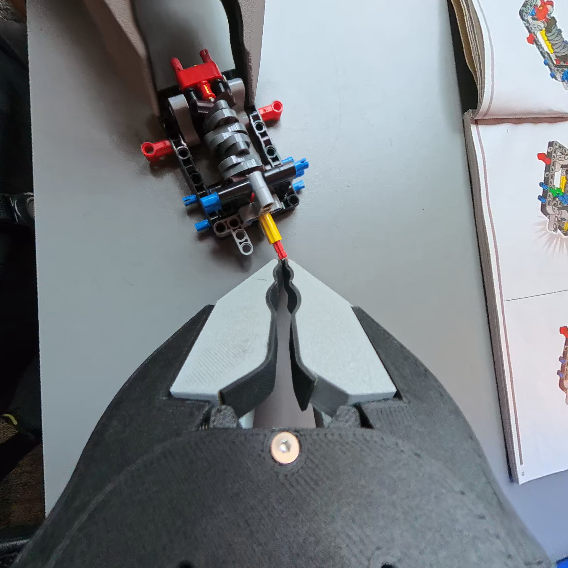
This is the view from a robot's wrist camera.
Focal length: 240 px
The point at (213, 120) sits 4.8 in from the camera.
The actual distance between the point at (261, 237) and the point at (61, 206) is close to 4.5 in.
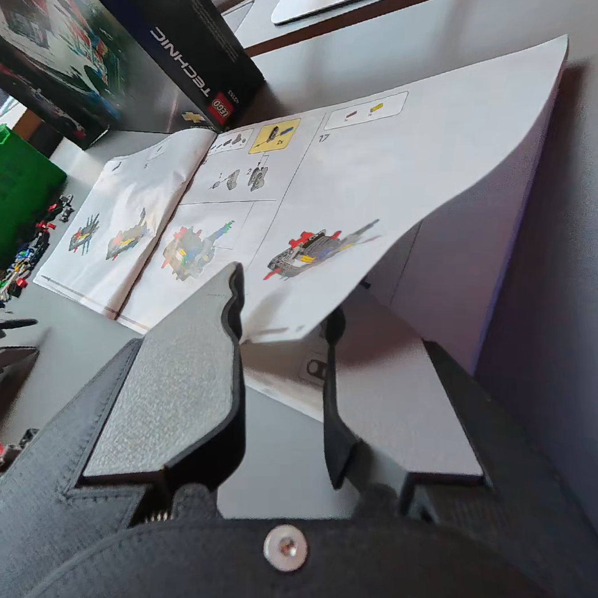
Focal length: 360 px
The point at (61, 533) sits 2.1 in from the camera.
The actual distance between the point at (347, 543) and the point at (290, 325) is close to 2.2 in.
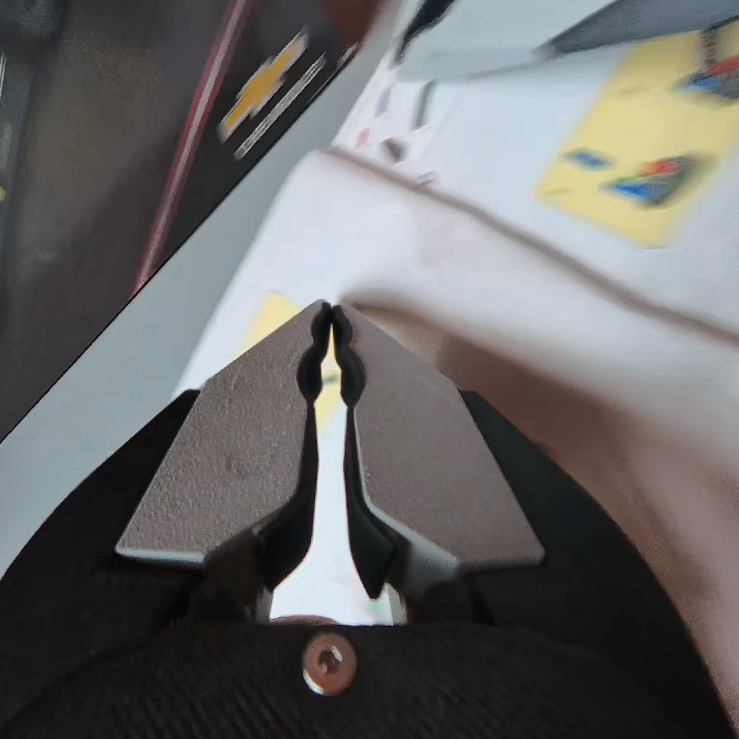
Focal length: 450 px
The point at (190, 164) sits 6.5 in from the camera.
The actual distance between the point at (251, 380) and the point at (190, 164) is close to 4.5 in.
